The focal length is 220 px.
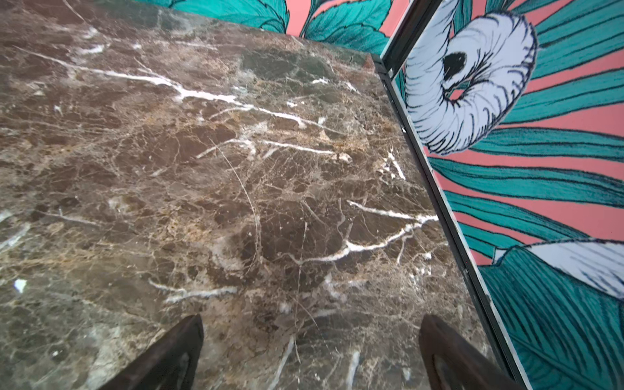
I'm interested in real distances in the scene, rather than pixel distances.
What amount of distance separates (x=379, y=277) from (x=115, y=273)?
0.209 metres

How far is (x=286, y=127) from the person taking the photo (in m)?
0.255

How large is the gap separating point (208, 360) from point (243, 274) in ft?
0.183

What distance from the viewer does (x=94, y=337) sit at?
0.135 m

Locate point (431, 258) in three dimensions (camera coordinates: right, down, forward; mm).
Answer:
(129, 55, 232)

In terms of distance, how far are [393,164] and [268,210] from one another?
171 mm

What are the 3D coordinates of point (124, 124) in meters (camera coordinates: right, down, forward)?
(-0.170, -0.067, 0.200)

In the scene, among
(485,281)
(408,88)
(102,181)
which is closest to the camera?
(102,181)

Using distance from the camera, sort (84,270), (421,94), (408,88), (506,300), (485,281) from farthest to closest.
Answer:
(408,88)
(421,94)
(485,281)
(506,300)
(84,270)

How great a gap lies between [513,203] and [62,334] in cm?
41.8

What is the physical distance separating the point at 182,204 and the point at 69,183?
0.265ft

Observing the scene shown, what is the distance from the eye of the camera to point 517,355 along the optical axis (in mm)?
257

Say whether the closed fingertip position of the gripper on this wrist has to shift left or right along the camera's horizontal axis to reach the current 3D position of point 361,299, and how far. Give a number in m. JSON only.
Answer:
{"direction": "right", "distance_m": 0.047}

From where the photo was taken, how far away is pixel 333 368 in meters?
0.164

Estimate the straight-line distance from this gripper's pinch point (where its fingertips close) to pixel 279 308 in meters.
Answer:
0.085

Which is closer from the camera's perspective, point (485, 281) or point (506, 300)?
point (506, 300)

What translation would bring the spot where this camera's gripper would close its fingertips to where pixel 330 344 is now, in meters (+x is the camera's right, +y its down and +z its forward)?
(0.017, 0.053, 0.076)

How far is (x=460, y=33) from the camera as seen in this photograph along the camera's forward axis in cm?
31.7

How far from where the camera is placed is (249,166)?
21.9 cm

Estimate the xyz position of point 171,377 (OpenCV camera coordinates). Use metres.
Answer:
(-0.048, 0.056, 0.075)

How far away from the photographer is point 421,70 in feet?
1.257

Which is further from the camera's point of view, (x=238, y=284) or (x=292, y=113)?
(x=292, y=113)

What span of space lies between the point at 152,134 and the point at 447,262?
1.051 ft

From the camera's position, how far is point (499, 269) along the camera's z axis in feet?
0.900

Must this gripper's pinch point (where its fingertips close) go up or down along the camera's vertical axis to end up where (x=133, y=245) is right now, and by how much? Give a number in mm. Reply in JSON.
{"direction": "up", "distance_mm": 21}

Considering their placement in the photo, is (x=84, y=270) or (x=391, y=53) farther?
(x=391, y=53)

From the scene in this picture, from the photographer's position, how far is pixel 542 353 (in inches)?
9.27
